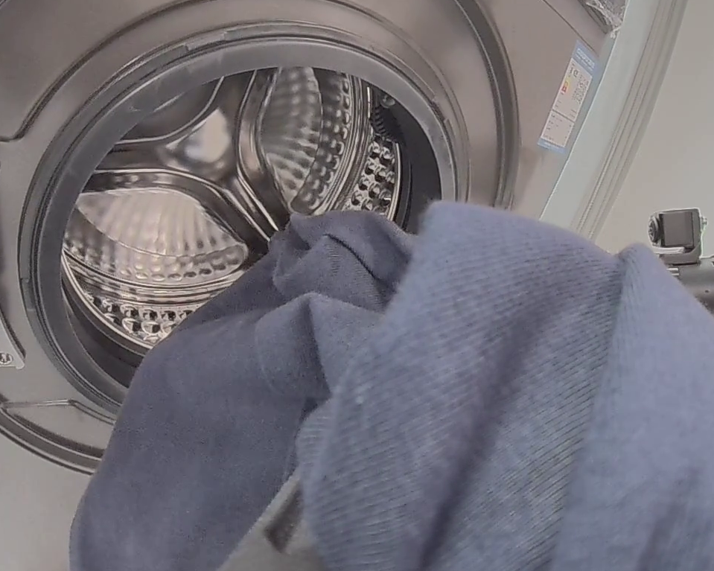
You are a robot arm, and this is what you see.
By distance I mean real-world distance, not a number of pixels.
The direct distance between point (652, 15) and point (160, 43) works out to 89 in.
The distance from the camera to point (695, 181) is 65 in.
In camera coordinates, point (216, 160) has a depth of 18 in.
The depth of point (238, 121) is 17 in.
